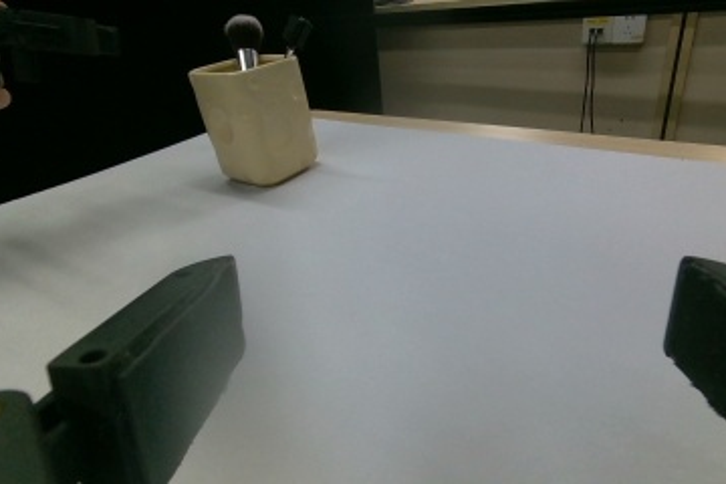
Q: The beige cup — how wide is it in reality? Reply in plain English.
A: The span of the beige cup from edge to edge is 9.7 centimetres.
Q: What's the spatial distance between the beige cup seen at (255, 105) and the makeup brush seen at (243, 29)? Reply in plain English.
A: The straight-line distance between the beige cup seen at (255, 105) and the makeup brush seen at (243, 29) is 7.8 centimetres.
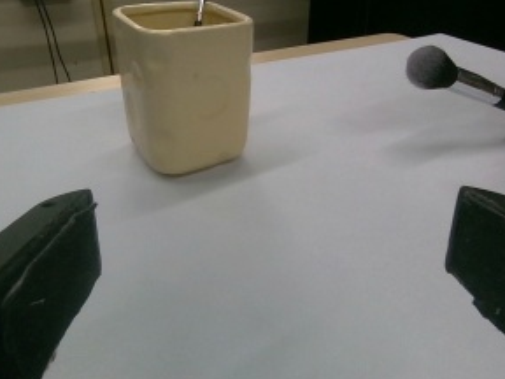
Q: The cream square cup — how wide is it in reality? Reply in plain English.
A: The span of the cream square cup from edge to edge is 9.3 centimetres.
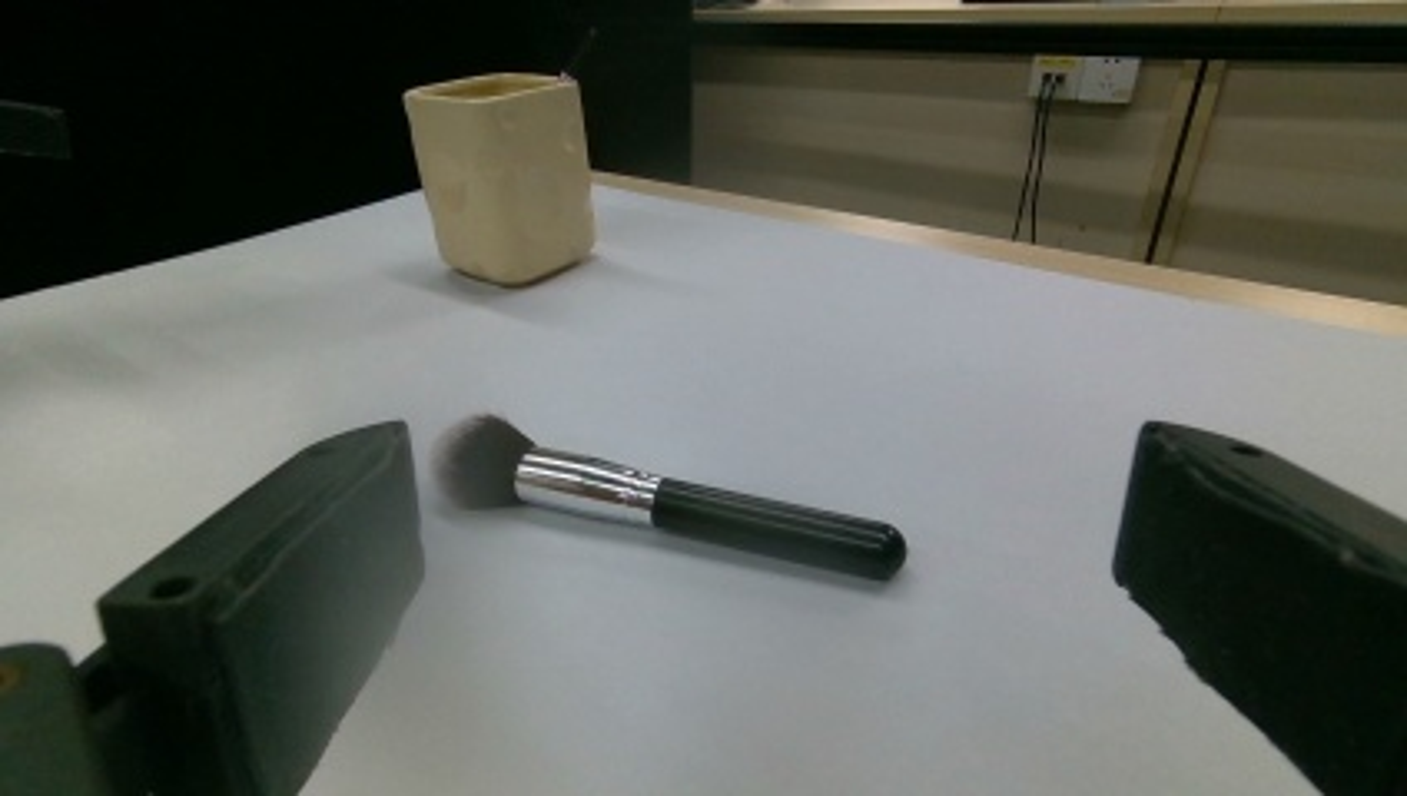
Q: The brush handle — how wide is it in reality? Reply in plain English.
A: The span of the brush handle from edge to edge is 1.7 centimetres.
